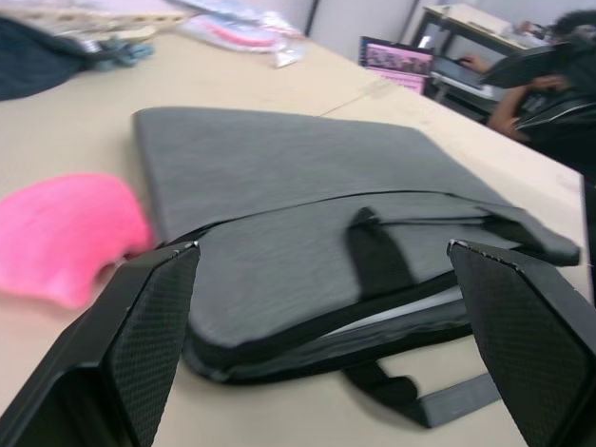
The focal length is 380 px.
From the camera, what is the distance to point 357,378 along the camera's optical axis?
23.6 cm

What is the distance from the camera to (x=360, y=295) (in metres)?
0.241

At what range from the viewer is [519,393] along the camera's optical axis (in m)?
0.073

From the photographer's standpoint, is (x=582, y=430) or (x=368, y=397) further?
(x=368, y=397)

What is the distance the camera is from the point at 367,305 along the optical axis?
237 mm

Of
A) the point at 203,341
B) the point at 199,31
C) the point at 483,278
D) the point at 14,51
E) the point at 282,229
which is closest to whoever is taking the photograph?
the point at 483,278

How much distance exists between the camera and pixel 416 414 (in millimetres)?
229

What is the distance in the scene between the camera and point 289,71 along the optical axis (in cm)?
66.8

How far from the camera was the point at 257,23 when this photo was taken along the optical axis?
742mm

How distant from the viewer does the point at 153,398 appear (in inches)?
2.79

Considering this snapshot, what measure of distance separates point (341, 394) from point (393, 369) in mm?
42

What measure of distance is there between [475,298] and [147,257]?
0.078 metres

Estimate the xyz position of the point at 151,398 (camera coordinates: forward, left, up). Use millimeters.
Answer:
(70, 27, -33)

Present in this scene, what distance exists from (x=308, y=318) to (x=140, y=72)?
0.464m

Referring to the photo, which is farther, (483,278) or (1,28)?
(1,28)

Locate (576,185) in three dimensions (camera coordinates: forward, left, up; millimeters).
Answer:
(594, -449, 60)

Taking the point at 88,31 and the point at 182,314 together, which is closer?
the point at 182,314

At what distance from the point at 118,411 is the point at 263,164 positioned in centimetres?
28.2

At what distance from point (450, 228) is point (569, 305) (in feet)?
0.875

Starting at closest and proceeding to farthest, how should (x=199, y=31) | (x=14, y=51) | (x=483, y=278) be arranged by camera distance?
(x=483, y=278) → (x=14, y=51) → (x=199, y=31)

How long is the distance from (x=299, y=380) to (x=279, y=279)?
0.209ft

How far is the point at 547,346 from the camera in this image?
0.065 metres

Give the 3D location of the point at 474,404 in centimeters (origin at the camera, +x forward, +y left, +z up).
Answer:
(24.1, -11.5, -11.8)
